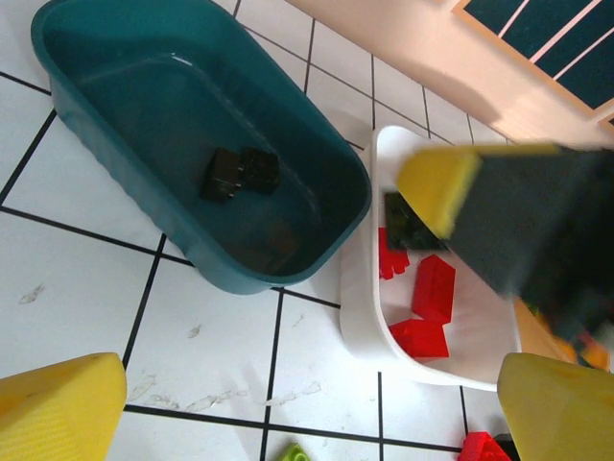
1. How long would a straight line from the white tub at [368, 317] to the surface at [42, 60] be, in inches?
10.3in
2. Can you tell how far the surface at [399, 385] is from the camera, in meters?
0.328m
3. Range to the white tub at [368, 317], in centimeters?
27.5cm
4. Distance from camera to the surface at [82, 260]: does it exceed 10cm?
yes
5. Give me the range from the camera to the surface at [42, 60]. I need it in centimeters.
21.8cm
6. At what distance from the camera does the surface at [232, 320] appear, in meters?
0.277m
